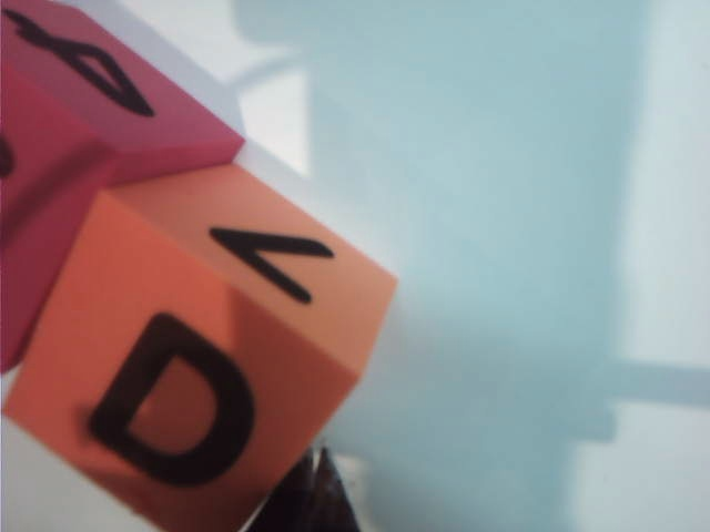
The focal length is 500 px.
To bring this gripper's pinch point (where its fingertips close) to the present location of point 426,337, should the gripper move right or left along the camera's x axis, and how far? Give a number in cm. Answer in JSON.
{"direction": "right", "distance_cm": 2.6}

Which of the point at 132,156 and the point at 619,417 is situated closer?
the point at 132,156

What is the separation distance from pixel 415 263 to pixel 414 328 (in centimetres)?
1.8

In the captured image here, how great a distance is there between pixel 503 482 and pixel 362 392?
0.05 meters

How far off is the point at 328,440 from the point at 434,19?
0.370 feet

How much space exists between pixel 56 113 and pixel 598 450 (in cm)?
14.0

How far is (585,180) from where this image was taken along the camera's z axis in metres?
0.11

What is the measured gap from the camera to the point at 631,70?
0.350 ft

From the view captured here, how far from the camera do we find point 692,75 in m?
0.10

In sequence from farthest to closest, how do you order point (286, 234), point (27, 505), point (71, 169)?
point (27, 505) > point (286, 234) > point (71, 169)

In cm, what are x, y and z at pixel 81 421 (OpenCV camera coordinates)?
(-4.9, 2.8, 8.9)

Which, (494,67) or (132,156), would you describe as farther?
(494,67)

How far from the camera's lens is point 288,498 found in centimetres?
8.1

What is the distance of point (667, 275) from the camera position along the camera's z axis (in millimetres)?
117

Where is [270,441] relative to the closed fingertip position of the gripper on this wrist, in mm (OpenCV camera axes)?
(-6, -8, -13)

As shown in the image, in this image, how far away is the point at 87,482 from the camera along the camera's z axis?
16.6cm

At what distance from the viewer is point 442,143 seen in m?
0.12

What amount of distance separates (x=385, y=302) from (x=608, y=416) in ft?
0.22

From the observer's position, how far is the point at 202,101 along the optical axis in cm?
12.4

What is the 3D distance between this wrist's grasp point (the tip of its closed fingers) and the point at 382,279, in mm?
44

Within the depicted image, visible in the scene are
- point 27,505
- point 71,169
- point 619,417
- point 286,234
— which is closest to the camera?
point 71,169

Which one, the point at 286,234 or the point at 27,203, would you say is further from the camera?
the point at 286,234

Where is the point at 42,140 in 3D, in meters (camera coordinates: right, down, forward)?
(-0.049, -0.019, 0.078)

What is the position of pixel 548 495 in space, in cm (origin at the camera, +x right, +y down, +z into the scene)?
(5.1, 6.3, 13.8)

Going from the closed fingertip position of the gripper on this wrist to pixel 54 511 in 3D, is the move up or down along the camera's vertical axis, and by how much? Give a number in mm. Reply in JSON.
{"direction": "down", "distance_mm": 48}

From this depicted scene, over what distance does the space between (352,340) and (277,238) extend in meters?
0.03

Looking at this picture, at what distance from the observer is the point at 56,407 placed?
9.0 cm
